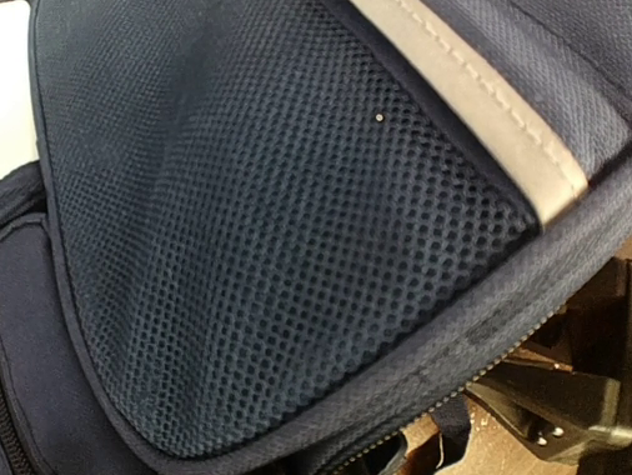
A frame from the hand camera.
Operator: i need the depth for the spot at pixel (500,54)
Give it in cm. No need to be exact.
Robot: Close to 6 cm.
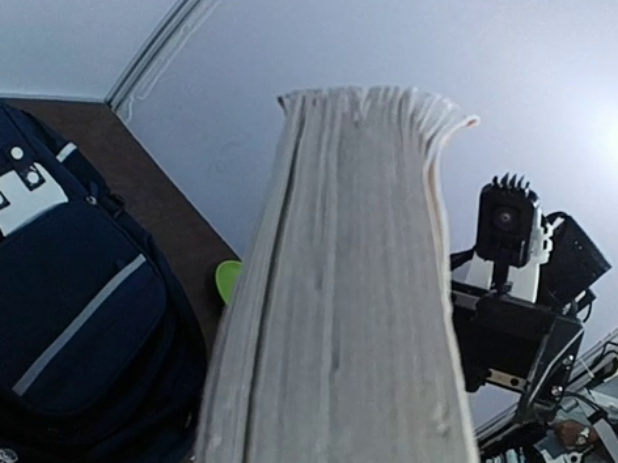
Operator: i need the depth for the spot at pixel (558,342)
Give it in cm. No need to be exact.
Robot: Close to 21 cm.
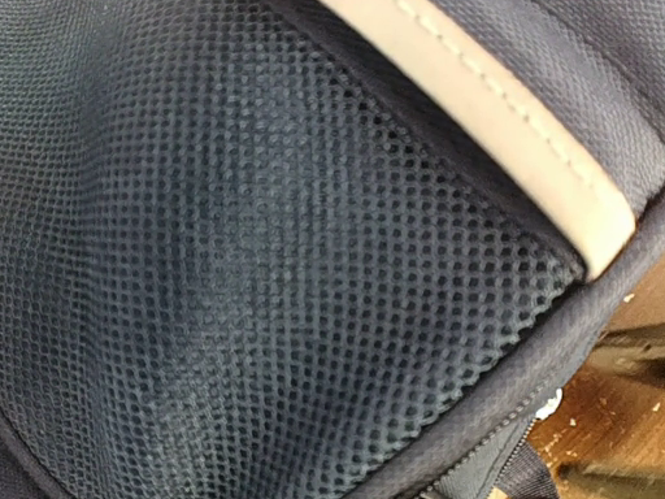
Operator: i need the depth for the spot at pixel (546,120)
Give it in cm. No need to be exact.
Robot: Close to 4 cm.
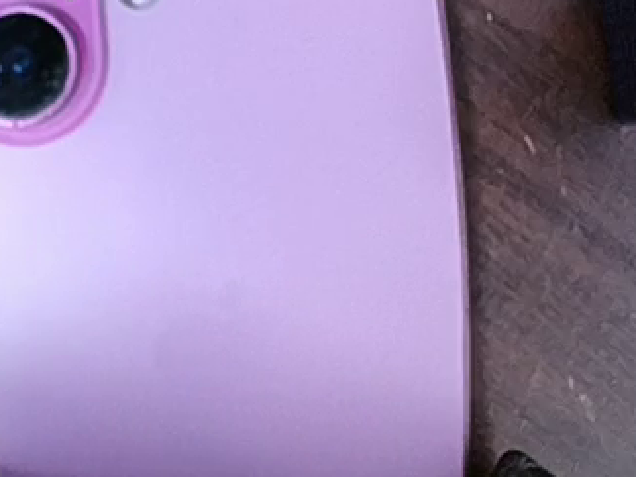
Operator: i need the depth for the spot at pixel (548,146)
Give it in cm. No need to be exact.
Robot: Close to 10 cm.
